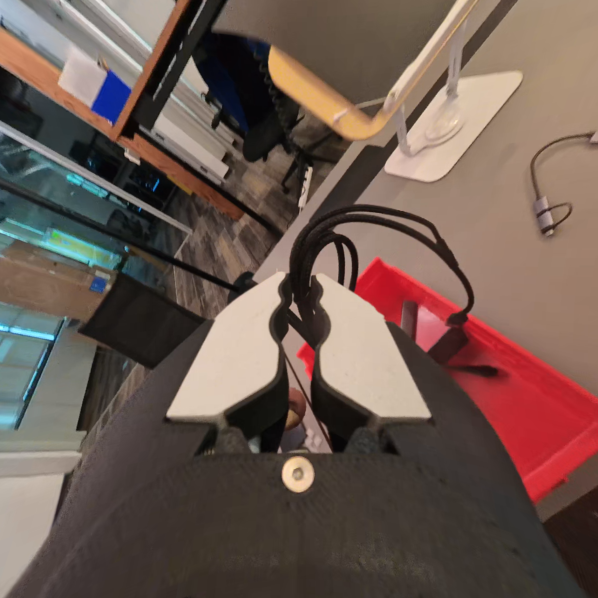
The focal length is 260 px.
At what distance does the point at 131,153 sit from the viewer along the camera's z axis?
2258 millimetres

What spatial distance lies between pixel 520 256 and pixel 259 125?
1971 millimetres

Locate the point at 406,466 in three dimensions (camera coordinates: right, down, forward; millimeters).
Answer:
(21, 33, 51)

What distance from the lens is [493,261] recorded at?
0.38m

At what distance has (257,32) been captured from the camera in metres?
0.44

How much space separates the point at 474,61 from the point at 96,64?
5.067ft

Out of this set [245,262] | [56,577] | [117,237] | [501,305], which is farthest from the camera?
[245,262]

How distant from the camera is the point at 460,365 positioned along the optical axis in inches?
13.52

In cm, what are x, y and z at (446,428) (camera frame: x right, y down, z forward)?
(3.5, 3.0, 6.0)

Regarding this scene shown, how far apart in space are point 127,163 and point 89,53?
2.02 meters

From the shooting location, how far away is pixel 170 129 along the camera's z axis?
3248 millimetres

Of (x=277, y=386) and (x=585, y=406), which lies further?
(x=585, y=406)

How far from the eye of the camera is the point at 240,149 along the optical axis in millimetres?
3888

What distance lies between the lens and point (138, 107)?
1.31 metres

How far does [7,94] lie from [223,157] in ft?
8.04

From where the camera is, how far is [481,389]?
0.33 metres

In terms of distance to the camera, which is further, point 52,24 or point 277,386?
point 52,24

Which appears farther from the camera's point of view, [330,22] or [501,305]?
[330,22]

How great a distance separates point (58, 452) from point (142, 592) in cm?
549.0

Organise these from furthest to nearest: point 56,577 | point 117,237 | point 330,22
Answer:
1. point 117,237
2. point 330,22
3. point 56,577

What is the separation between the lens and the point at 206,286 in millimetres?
2897

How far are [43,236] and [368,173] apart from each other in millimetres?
5520

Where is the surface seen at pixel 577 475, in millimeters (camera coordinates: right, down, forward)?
(280, 177, 258)
